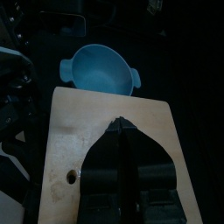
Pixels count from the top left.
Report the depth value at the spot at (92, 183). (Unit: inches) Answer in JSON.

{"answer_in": 2.8}

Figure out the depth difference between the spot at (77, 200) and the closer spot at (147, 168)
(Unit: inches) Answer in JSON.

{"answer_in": 1.4}

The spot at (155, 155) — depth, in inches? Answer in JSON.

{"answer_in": 3.2}

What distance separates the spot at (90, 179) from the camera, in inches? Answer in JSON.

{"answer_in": 2.8}

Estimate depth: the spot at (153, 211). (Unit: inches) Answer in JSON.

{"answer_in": 2.6}

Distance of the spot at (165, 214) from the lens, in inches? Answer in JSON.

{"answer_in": 2.5}

